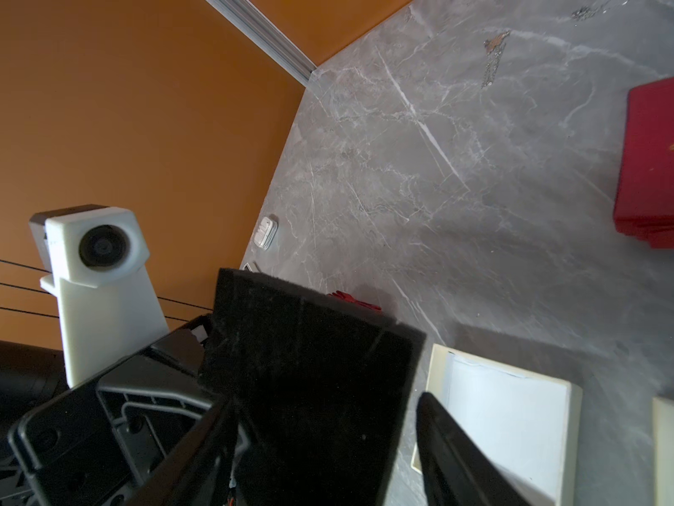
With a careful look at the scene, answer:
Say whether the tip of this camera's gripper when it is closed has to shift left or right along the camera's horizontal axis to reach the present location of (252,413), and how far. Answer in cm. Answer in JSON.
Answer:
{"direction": "left", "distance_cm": 2.7}

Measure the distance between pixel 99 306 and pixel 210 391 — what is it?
0.266ft

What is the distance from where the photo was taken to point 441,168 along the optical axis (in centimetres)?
31.8

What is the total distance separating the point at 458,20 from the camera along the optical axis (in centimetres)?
37.2

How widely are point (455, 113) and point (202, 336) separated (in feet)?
1.09

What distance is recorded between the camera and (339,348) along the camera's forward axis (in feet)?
0.28

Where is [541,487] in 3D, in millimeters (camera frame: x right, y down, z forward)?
(128, 137, 186)

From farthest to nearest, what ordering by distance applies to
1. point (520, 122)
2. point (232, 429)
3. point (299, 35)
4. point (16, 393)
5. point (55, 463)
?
point (299, 35) → point (520, 122) → point (16, 393) → point (55, 463) → point (232, 429)

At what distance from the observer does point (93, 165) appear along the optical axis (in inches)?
20.18

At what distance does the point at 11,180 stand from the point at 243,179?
0.40 meters

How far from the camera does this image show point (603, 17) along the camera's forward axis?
244 millimetres

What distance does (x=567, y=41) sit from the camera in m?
0.26

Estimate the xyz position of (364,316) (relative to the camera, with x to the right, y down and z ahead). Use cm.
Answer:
(0.8, 1.7, 8.3)

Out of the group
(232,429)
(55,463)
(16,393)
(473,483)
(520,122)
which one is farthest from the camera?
(520,122)

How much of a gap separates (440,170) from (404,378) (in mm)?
285

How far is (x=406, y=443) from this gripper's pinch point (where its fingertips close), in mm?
201

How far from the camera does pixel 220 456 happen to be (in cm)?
8.2

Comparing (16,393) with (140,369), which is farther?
(16,393)

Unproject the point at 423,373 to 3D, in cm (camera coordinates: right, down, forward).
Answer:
(7.7, 10.2, 26.2)

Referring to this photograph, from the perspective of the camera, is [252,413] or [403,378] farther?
[252,413]

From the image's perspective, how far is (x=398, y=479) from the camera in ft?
0.82

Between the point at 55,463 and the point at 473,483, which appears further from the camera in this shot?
the point at 55,463

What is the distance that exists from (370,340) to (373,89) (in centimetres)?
48.0

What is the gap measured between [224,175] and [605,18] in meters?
0.64

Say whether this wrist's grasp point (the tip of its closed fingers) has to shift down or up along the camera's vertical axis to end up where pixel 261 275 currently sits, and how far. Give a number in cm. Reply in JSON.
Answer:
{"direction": "up", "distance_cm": 4.1}

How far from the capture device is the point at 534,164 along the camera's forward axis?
247 mm

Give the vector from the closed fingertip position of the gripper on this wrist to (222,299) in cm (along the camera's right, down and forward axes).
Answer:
(-4.1, -3.2, 1.1)
